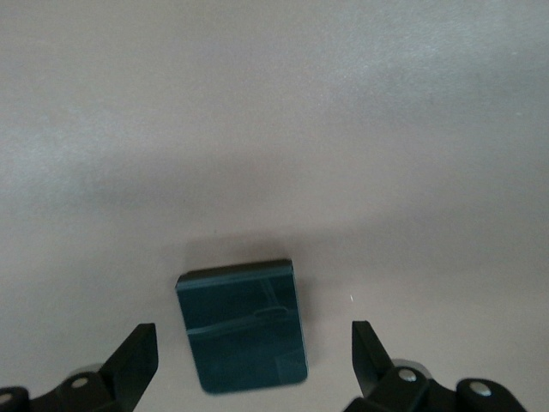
- Which has the lower depth value, the black phone at (242, 326) or the point at (153, 370)?
- The point at (153, 370)
- How far is the point at (48, 221) from me, looking through this camera?
- 20.1 centimetres
- What distance separates the point at (417, 196) from the camera?
- 19.9 centimetres
